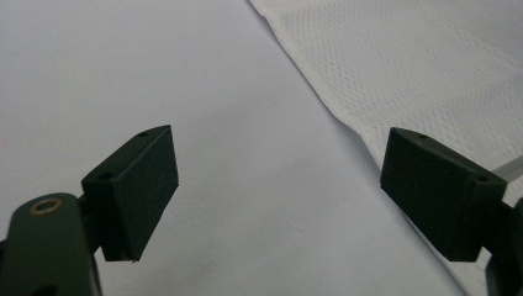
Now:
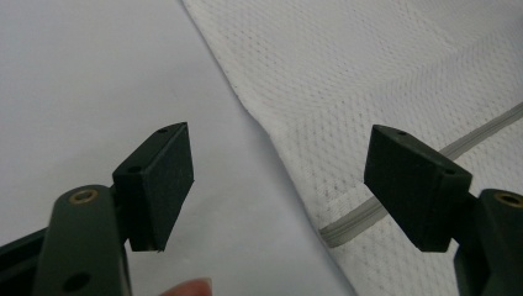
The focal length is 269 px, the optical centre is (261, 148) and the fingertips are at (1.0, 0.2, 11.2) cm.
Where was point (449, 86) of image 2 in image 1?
[518, 102]
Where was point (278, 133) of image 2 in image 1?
[368, 135]
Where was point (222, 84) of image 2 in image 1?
[314, 99]
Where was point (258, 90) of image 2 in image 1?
[343, 104]
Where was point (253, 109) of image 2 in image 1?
[342, 117]
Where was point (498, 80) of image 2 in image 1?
out of view
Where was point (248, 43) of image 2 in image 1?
[331, 68]
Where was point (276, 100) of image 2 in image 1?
[361, 111]
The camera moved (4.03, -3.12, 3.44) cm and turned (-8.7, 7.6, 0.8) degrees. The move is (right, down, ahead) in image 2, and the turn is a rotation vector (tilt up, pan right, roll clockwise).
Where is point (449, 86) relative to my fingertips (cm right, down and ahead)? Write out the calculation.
Match in image 1: (518, 102)
Lens distortion: small
With the camera's turn undone = (518, 102) rotated by (8.7, -7.6, -0.8) degrees = (464, 63)
Parallax in y = 63 - 86 = -23 px
Pixels from centre = 63 - 148 = -85 px
Depth = (focal length * move down - pixels from centre * move ahead) / parallax = (269 * (-3.12) - (-85) * 3.44) / (-23) = (-839.28 - (-292.4)) / (-23) = -546.88 / (-23) = 23.8 cm
Right of the camera: about 16.9 cm
Down from the camera: about -5.5 cm
Offset = (right, down, depth) - fingertips = (16.9, -5.5, 23.8) - (1.0, 0.2, 11.2) = (15.9, -5.7, 12.6) cm
Between the fingers? no
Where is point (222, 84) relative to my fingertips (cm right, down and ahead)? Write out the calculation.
Match in image 1: (314, 99)
Lens distortion: small
With the camera's turn undone = (314, 99) rotated by (8.7, -7.6, -0.8) degrees = (278, 56)
Parallax in x = 278 - 222 = 56 px
Pixels from centre = 278 - 261 = 17 px
Depth = (focal length * move right - pixels from centre * move ahead) / parallax = (269 * 4.03 - 17 * 3.44) / 56 = (1084.07 - 58.48) / 56 = 1025.59 / 56 = 18.3 cm
Right of the camera = (x - centre x) * depth / focal length = (222 - 261) * 18.3 / 269 = -2.7 cm
Down from the camera = (y - centre y) * depth / focal length = (84 - 148) * 18.3 / 269 = -4.4 cm
Offset = (right, down, depth) - fingertips = (-2.7, -4.4, 18.3) - (1.0, 0.2, 11.2) = (-3.7, -4.6, 7.1) cm
Between the fingers? no
